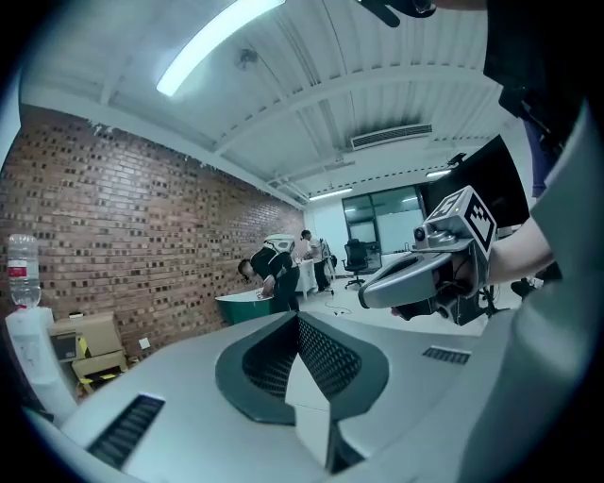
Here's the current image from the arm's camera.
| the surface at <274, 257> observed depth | 161.8cm |
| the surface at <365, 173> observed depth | 348.3cm |
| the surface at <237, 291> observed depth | 184.5cm |
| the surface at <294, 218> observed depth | 403.3cm |
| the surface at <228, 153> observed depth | 204.9cm |
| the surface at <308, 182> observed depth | 359.6cm |
